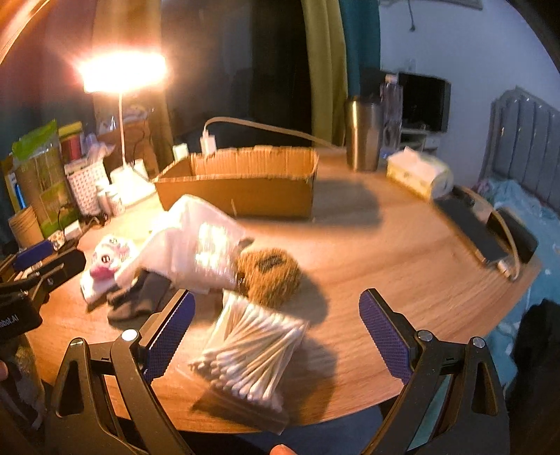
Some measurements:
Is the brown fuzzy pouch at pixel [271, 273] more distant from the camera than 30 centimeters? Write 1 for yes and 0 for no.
0
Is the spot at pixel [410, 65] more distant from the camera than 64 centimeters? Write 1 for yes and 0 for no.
1
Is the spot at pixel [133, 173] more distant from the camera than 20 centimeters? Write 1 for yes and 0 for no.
1
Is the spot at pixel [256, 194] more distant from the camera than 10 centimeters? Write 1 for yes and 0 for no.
1
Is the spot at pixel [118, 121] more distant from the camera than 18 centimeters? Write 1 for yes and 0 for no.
1
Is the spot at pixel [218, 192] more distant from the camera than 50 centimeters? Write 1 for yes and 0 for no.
0
